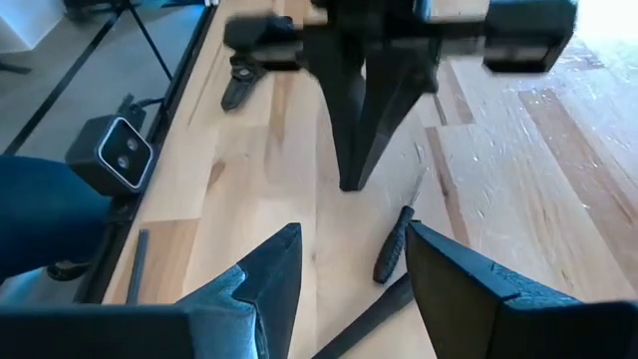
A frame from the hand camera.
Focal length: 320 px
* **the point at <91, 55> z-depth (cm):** 197
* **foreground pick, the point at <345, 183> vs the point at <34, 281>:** point at <345, 183>
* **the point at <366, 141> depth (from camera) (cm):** 17
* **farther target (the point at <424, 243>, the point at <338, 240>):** point at <338, 240>
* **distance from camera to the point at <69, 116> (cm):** 161
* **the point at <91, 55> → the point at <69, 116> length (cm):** 59
